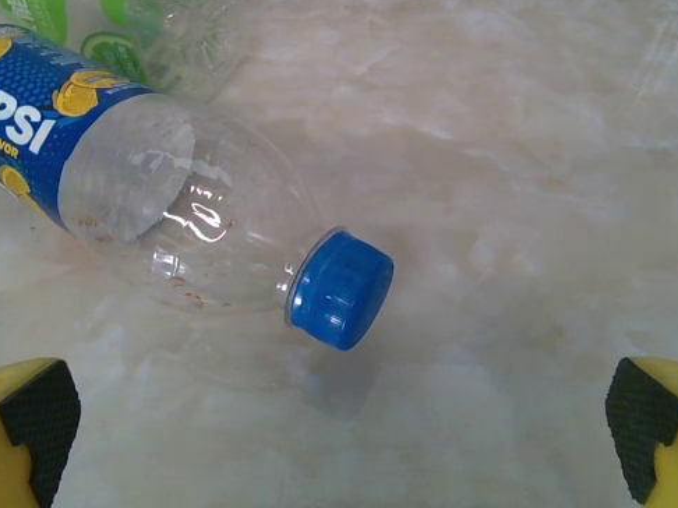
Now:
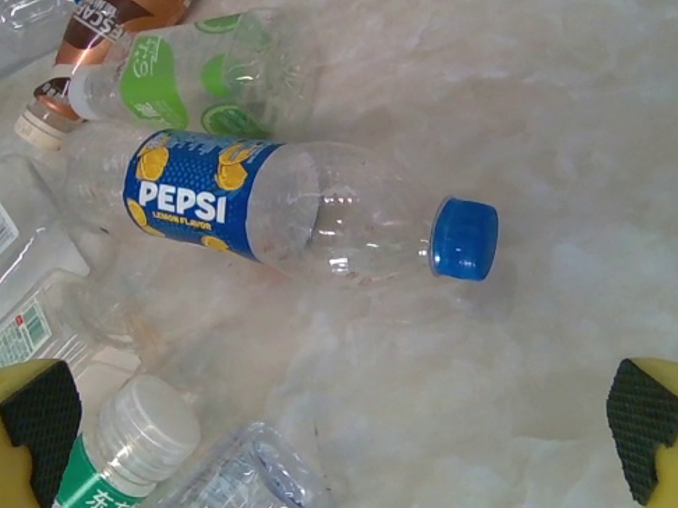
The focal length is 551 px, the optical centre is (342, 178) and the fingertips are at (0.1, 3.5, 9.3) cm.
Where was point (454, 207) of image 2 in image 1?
[343, 242]
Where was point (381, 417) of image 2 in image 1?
[134, 500]
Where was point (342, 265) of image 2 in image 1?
[170, 265]
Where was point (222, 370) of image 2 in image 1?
out of view
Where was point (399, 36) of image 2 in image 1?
[348, 59]
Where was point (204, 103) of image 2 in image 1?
[92, 25]
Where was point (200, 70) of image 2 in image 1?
out of view
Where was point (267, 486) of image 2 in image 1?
out of view
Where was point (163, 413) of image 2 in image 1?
out of view
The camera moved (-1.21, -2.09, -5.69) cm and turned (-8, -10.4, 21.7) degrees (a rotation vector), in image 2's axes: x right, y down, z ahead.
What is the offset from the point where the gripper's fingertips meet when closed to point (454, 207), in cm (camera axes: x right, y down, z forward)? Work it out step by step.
In image 1: (343, 242)
Lens distortion: small
Without the rotation = (343, 242) rotated by (8, 10.4, -21.7) degrees = (451, 143)
Shift in y = 143 - 207 = -64 px
Pixels from centre = 143 - 178 = -35 px
Depth = (focal length * move down - pixels from centre * move ahead) / shift = (551 * (-2.09) - (-35) * (-5.69)) / (-64) = (-1151.59 - 199.15) / (-64) = -1350.74 / (-64) = 21.1 cm
Right of the camera = (x - centre x) * depth / focal length = (454 - 342) * 21.1 / 551 = 4.3 cm
Down from the camera = (y - centre y) * depth / focal length = (207 - 178) * 21.1 / 551 = 1.1 cm
From the fingertips = (right, down, depth) - fingertips = (4.3, 1.1, 21.1) - (0.1, 3.5, 9.3) = (4.2, -2.4, 11.8) cm
Between the fingers? no
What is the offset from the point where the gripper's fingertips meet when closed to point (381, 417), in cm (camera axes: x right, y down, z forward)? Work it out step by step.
In image 1: (134, 500)
Lens distortion: small
Without the rotation = (134, 500) rotated by (8, 10.4, -21.7) degrees = (355, 427)
Shift in x = 355 - 381 = -26 px
Pixels from centre = 355 - 342 = 13 px
Depth = (focal length * move right - pixels from centre * move ahead) / shift = (551 * (-1.21) - 13 * (-5.69)) / (-26) = (-666.71 - (-73.97)) / (-26) = -592.74 / (-26) = 22.8 cm
Right of the camera = (x - centre x) * depth / focal length = (381 - 342) * 22.8 / 551 = 1.6 cm
Down from the camera = (y - centre y) * depth / focal length = (417 - 178) * 22.8 / 551 = 9.9 cm
From the fingertips = (right, down, depth) - fingertips = (1.6, 9.9, 22.8) - (0.1, 3.5, 9.3) = (1.5, 6.4, 13.5) cm
Between the fingers? no
